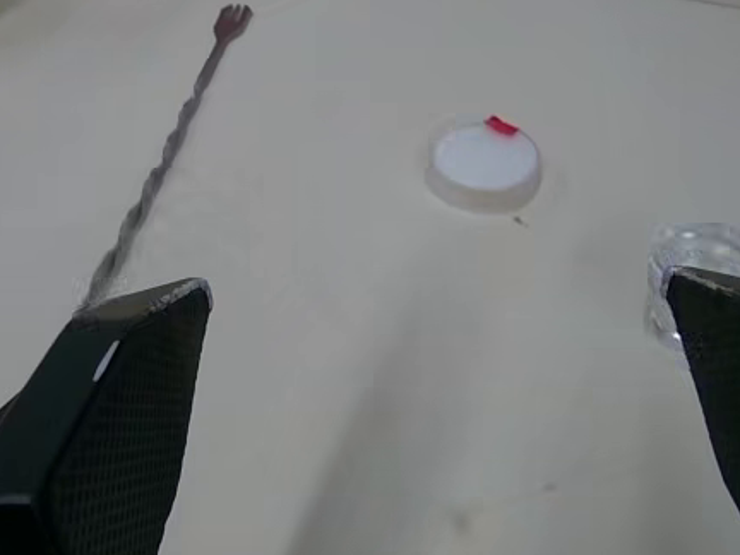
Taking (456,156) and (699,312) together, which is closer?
(699,312)

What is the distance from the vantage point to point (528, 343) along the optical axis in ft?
0.630

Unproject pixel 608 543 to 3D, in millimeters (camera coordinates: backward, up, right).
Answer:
(-151, -59, 53)

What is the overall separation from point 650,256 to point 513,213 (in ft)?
0.150

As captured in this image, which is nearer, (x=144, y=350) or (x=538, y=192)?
(x=144, y=350)

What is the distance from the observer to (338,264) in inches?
8.34

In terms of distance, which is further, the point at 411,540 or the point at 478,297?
the point at 478,297

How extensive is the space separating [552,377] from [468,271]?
0.043 m

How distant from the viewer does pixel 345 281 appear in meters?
0.207

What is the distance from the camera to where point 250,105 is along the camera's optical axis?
26.7 centimetres

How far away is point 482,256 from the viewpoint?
214 millimetres

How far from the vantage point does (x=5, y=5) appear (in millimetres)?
325

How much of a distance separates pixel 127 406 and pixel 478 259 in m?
0.155

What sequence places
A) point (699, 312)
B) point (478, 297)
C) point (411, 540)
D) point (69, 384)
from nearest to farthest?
point (69, 384) → point (699, 312) → point (411, 540) → point (478, 297)

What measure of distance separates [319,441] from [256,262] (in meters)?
0.065

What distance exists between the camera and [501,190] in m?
0.227

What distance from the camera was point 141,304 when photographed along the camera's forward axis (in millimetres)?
85

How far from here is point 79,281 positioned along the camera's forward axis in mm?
206

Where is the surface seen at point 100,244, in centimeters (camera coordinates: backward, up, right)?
(-21.6, 1.1, -8.7)

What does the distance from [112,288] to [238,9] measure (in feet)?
0.577

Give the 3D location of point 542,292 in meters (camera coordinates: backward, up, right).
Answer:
(-0.205, -0.004, 0.052)

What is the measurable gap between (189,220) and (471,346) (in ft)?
0.336

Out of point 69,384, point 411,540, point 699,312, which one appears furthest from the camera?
point 411,540
